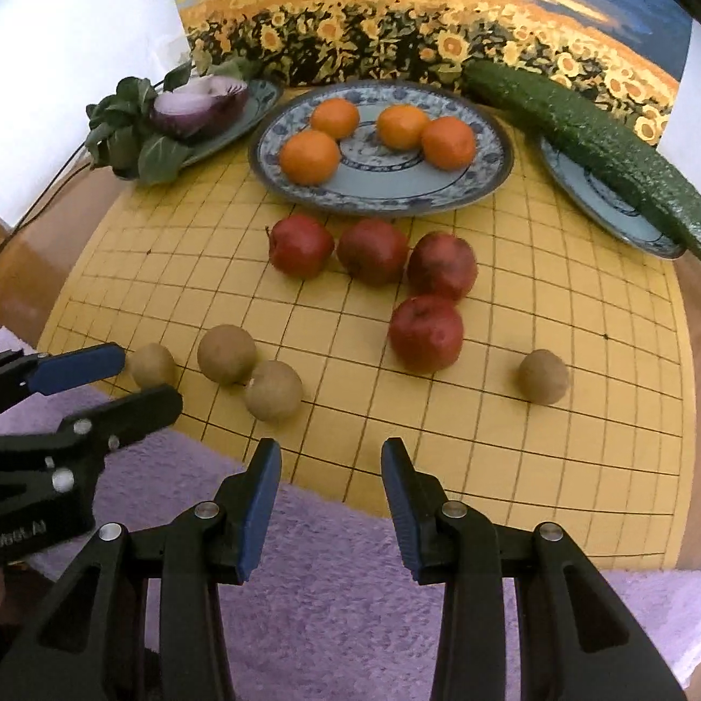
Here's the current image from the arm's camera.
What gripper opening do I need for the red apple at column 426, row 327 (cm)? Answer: 2.9 centimetres
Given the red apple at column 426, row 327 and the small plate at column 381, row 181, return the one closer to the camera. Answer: The red apple
